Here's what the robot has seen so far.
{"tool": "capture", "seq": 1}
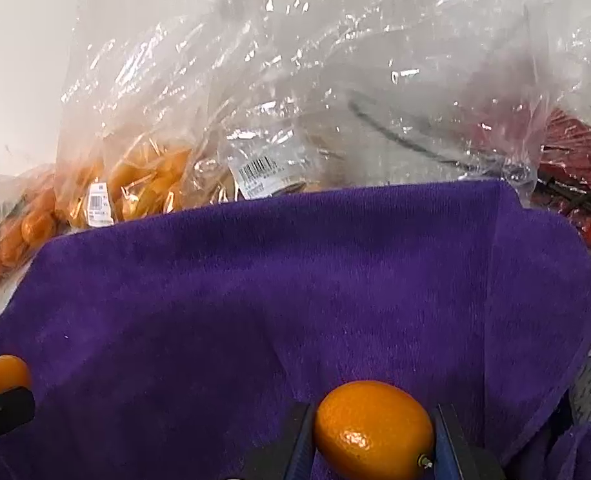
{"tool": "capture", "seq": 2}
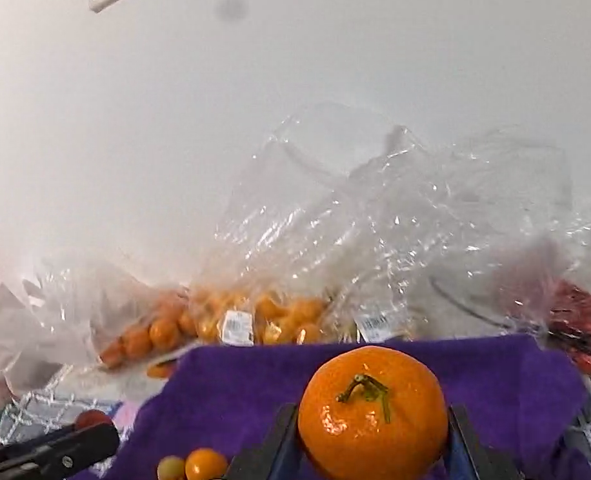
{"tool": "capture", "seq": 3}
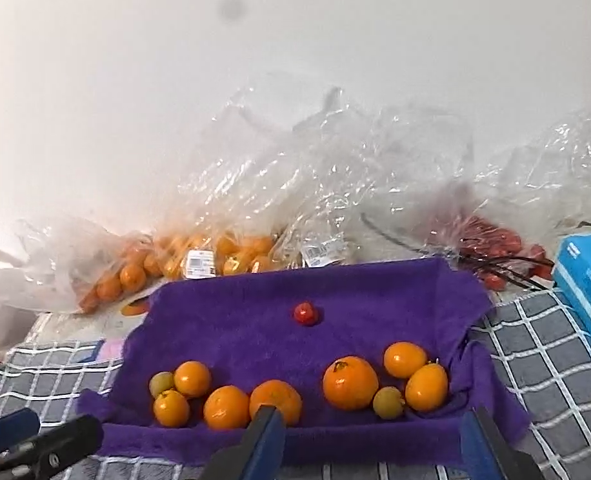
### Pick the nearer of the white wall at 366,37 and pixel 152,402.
Pixel 152,402 is closest.

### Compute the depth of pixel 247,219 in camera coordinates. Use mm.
Around 505 mm.

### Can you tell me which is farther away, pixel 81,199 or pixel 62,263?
Pixel 81,199, it's more distant.

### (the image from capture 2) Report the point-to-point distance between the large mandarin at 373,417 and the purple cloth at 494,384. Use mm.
roughly 243 mm

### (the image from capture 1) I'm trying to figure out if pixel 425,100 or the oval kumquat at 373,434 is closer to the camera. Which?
The oval kumquat at 373,434 is nearer.

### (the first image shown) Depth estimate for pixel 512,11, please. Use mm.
Somewhere near 127 mm.

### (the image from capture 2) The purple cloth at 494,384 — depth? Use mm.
The camera is 275 mm from the purple cloth at 494,384.

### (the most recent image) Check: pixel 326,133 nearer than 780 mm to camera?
yes

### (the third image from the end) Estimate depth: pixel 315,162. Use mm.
Estimated at 220 mm.

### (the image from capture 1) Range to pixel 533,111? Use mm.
It's 161 mm away.

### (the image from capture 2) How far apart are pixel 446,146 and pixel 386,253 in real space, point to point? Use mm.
Approximately 155 mm.

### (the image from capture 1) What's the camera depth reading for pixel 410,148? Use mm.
Around 214 mm.

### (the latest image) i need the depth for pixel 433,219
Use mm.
The camera is 393 mm from pixel 433,219.

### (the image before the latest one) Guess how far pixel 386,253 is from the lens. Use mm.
The camera is 352 mm from pixel 386,253.

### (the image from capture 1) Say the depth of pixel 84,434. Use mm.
That's 174 mm.

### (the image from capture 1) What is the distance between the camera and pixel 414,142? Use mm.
Roughly 210 mm.

